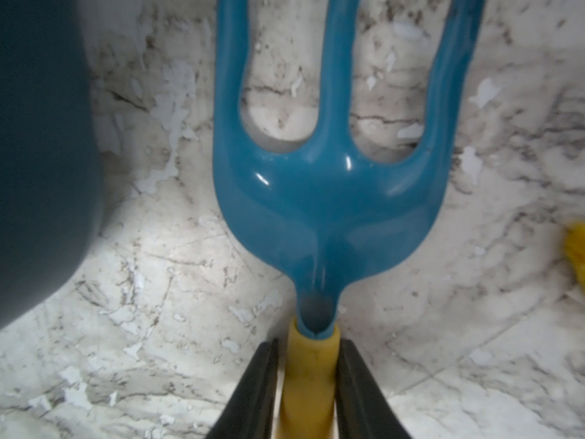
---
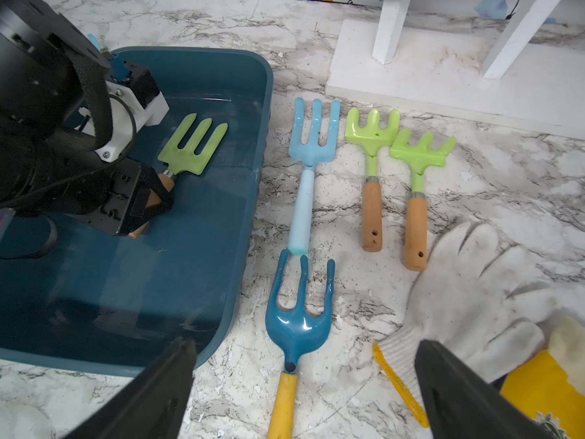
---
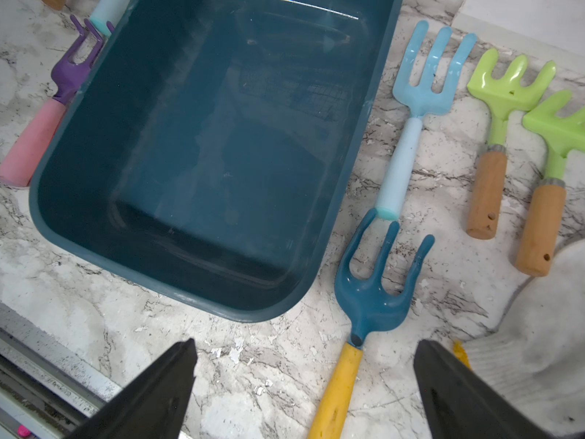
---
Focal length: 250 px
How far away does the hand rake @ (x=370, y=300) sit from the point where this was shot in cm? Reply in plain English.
Around 21.9 centimetres.
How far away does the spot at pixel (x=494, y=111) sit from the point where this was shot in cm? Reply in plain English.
25.3 centimetres.
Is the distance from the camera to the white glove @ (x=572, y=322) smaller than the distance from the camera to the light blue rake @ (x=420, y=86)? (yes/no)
yes
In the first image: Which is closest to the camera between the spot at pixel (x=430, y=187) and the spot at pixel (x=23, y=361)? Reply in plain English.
I'd say the spot at pixel (x=430, y=187).
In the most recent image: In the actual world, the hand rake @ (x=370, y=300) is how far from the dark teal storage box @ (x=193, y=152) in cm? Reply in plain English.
Just about 23.0 centimetres.
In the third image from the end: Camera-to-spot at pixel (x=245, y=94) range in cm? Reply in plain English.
I'd estimate 7.5 centimetres.
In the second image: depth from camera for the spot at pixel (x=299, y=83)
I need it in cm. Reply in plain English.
The spot at pixel (x=299, y=83) sits about 39.1 centimetres away.
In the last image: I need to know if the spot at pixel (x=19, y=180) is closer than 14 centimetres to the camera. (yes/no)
no
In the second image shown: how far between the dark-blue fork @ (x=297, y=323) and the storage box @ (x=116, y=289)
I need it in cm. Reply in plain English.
Approximately 21.0 centimetres.
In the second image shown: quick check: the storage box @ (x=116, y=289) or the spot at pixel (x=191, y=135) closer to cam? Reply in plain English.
That would be the storage box @ (x=116, y=289).
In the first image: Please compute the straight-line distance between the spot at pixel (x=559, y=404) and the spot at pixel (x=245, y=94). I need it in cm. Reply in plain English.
It comes to 16.3 centimetres.
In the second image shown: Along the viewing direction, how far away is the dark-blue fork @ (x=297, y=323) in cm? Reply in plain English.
Its depth is about 26.0 centimetres.
